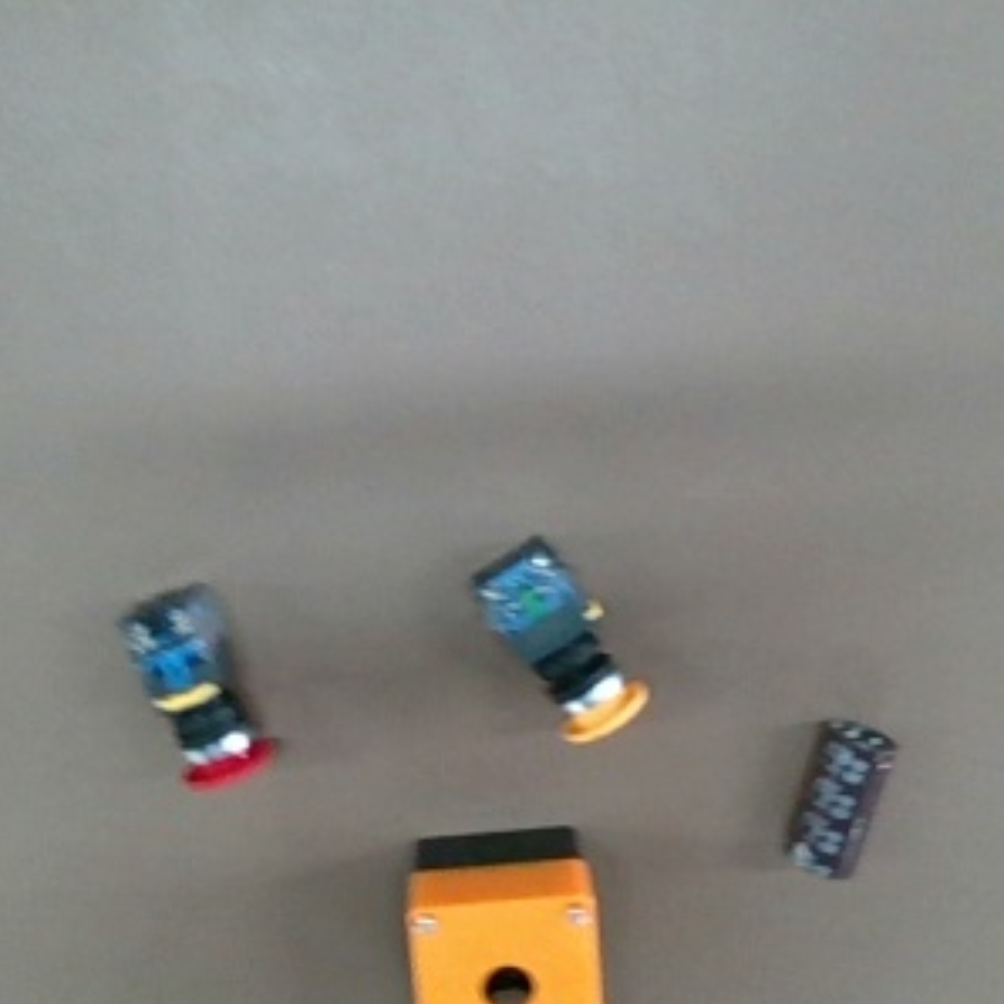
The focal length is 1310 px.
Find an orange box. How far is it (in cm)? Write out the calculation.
Pixel: (500, 901)
Edges: (412, 961), (596, 946)
Apparent size = √((596 - 412)² + (961 - 946)²) = 185 px
True size ≈ 7.4 cm
Depth = focal length · true size / apparent size = 1310 · 7.4 / 185 = 52.4 cm
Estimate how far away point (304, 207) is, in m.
0.500
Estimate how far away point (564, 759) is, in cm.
56.2
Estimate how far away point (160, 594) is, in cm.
53.9
